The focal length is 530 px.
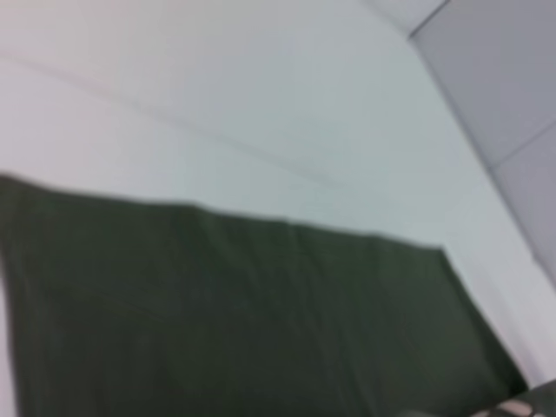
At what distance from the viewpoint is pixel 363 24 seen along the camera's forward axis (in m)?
1.05

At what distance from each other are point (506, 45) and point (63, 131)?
0.92 m

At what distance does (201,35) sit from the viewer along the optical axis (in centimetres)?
54.6

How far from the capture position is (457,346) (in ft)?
1.74

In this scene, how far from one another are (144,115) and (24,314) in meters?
0.20

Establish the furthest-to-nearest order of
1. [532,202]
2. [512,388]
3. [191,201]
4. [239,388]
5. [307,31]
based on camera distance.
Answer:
1. [532,202]
2. [307,31]
3. [512,388]
4. [191,201]
5. [239,388]

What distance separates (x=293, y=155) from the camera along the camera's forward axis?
53.5 centimetres

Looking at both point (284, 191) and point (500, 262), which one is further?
point (500, 262)

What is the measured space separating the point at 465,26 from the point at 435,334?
0.78m

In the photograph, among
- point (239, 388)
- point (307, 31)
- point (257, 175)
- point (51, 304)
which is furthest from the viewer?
point (307, 31)

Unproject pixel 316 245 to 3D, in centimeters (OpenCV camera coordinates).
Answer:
(3.9, 2.9, 46.4)

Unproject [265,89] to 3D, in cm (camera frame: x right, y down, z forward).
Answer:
(-0.8, -13.3, 57.7)

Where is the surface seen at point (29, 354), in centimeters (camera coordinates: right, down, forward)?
(-10.9, 6.4, 24.1)

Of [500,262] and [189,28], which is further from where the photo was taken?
[500,262]

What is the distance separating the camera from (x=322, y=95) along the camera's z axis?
68.5 cm

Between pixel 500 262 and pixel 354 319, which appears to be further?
pixel 500 262

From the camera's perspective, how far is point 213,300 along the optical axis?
1.104 ft

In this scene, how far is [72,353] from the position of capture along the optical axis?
0.26 m

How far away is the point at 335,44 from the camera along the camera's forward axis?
33.61 inches

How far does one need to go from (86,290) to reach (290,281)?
16.9 centimetres

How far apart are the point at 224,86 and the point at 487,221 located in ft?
1.79

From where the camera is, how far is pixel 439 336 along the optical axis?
0.52 meters

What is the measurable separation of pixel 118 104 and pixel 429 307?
357 millimetres
